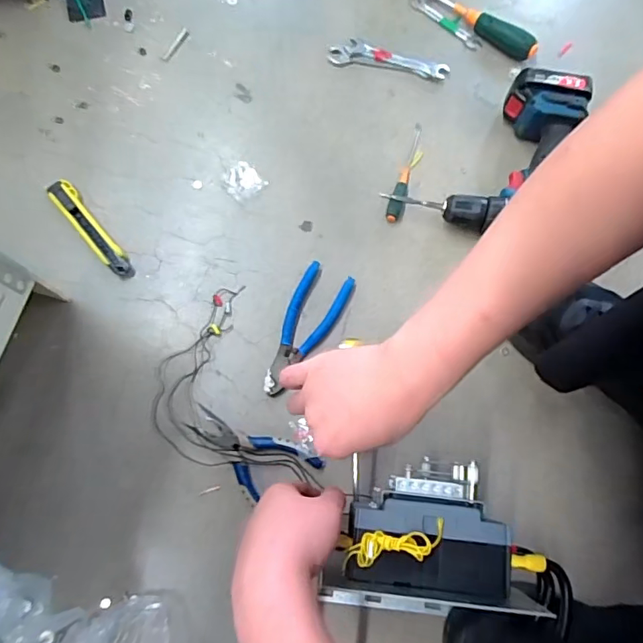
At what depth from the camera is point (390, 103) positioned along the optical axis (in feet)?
2.156

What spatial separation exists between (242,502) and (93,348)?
9.74 inches

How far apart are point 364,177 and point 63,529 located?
0.534 metres

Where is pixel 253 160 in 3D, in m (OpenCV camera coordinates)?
(-0.089, -0.212, 0.639)

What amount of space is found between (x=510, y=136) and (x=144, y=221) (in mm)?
489

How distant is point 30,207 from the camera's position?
611 mm

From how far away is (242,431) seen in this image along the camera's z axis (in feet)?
1.764

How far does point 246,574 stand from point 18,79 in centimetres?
70.5

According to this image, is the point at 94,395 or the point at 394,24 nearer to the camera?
the point at 94,395

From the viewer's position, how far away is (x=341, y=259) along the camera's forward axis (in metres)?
0.596

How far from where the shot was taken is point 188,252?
60.5 centimetres

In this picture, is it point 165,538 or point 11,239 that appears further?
point 11,239

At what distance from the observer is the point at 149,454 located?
21.13 inches

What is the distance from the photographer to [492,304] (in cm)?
33.2

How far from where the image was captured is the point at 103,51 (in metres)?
0.695

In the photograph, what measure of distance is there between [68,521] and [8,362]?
187mm

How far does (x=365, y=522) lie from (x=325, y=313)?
25.7 cm

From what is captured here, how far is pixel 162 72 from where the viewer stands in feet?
2.228

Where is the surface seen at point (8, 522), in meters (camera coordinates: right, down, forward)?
(-0.326, 0.209, 0.507)

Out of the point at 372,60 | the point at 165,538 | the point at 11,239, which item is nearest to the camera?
the point at 165,538

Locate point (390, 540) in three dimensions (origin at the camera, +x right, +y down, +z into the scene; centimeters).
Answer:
(5.6, 17.8, 39.6)

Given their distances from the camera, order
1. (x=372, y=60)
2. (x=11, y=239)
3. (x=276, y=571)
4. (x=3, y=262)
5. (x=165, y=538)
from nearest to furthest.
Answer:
(x=276, y=571) < (x=3, y=262) < (x=165, y=538) < (x=11, y=239) < (x=372, y=60)

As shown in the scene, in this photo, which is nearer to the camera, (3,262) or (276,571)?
(276,571)
